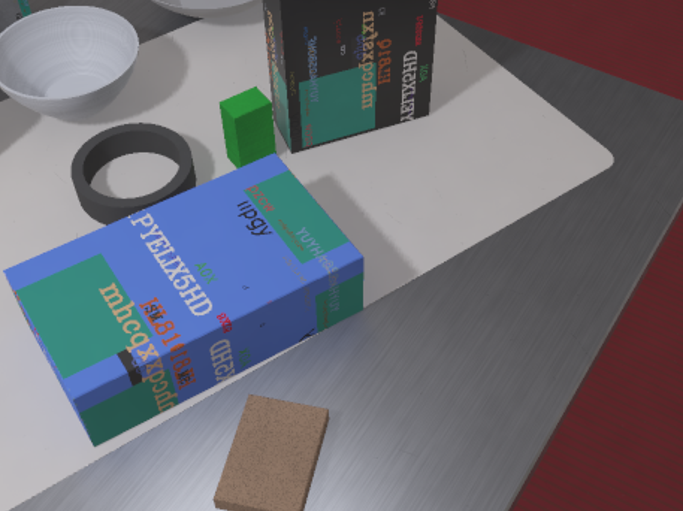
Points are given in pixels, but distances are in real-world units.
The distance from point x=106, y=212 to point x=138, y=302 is 14 cm.
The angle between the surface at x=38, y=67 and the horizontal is 51 degrees.
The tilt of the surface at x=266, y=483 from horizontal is 0 degrees.
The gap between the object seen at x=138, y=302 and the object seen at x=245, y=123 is 5 cm.
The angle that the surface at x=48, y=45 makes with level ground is 56 degrees.
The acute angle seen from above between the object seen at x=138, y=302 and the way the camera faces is 59 degrees.
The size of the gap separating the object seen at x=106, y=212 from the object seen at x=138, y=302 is 4 cm.
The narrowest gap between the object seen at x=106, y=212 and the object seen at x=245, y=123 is 3 cm.
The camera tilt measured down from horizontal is 49 degrees.
